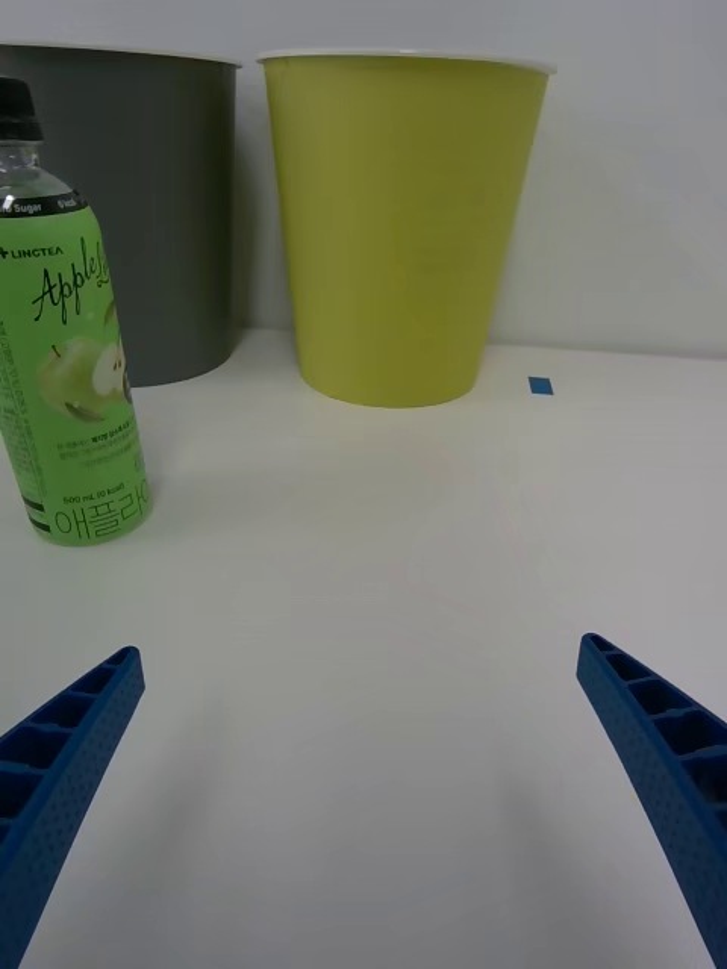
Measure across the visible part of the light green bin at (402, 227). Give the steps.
True size ≈ 23.0 cm
Edges: (399, 406), (405, 52)
Size in pixels = sqrt((405 - 399)^2 + (406 - 52)^2) = 354 px
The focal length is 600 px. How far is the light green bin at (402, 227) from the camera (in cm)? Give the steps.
Depth = focal length * true size / size in pixels = 600 * 23.0 / 354 = 39.0 cm
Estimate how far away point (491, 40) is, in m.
0.473
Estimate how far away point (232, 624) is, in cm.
27.5
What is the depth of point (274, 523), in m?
0.342
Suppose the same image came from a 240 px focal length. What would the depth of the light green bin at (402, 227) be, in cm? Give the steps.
Depth = focal length * true size / size in pixels = 240 * 23.0 / 354 = 15.6 cm
